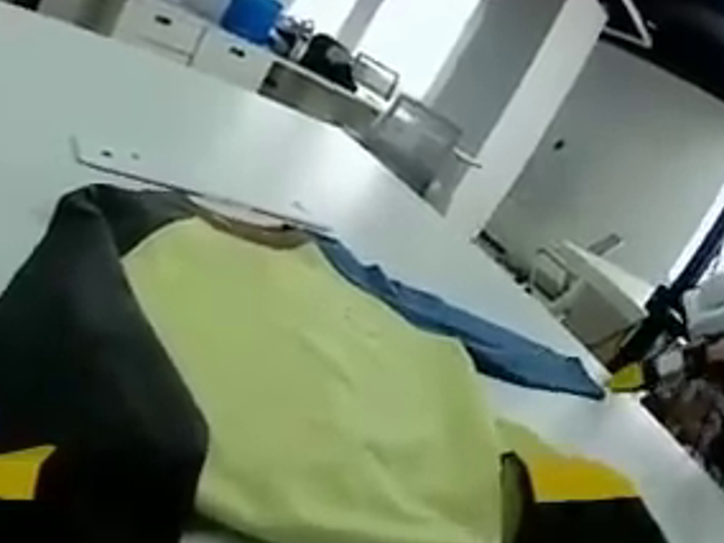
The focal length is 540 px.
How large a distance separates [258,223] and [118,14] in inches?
81.00

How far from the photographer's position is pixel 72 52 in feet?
2.156

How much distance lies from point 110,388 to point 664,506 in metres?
0.548

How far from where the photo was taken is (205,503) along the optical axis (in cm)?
19.5

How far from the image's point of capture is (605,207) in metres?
4.605

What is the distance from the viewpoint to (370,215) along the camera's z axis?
2.422 ft

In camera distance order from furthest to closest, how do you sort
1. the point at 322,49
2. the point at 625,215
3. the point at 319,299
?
1. the point at 625,215
2. the point at 322,49
3. the point at 319,299

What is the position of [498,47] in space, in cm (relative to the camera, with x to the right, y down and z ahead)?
(121.8, -187.1, 421.9)

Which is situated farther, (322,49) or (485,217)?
(485,217)

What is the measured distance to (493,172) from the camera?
4.505 meters

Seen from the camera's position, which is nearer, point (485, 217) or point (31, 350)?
point (31, 350)

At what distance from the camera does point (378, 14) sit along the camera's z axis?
227.24 inches

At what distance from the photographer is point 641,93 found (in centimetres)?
441.9

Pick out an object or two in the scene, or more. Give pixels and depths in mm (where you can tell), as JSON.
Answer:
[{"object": "garment", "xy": [304, 396], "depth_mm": 309}, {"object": "blue panel", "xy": [467, 330]}]

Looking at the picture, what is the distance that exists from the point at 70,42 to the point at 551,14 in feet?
13.681

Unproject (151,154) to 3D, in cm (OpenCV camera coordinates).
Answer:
(-20.5, -11.5, 49.2)

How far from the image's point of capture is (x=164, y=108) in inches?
25.48

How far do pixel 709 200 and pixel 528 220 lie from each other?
5.957 ft
